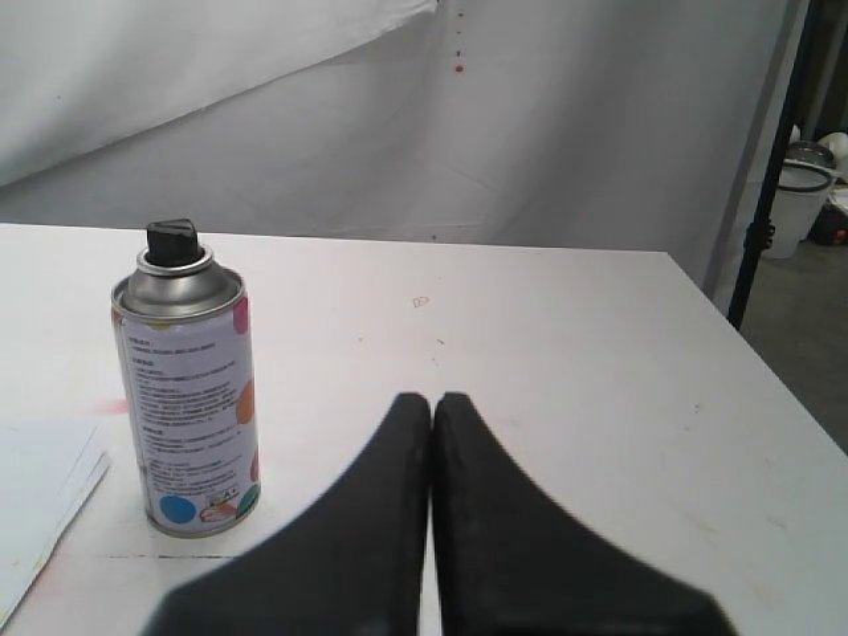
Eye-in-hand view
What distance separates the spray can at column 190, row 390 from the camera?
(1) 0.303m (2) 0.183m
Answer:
1
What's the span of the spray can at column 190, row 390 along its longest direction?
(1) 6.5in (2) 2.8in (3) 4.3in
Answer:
1
